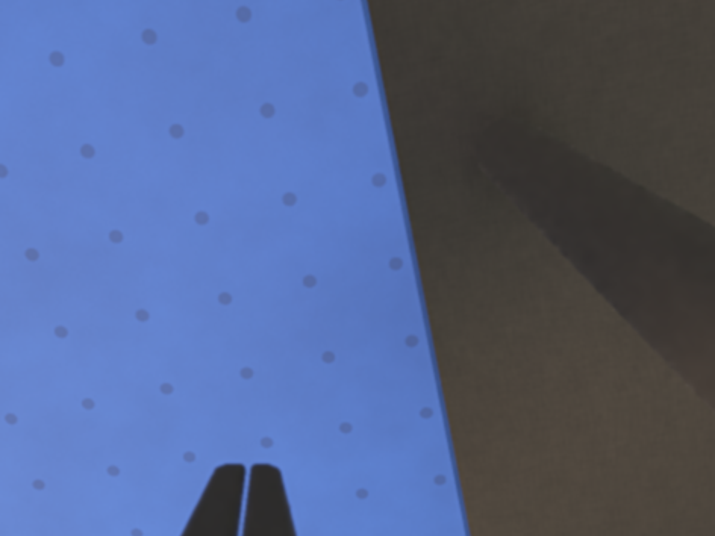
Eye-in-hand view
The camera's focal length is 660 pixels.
Input: gripper has to go left to reach point (170, 162)? Answer yes or no.
Output: yes
Input: If we only count the gripper's forward direction, how far is point (170, 162) from the fingertips? (in meters)
Output: 0.118 meters
Input: In the end effector's frame, what's the up/down move from the current aim to point (170, 162)? (in meters)
Output: up 0.031 meters
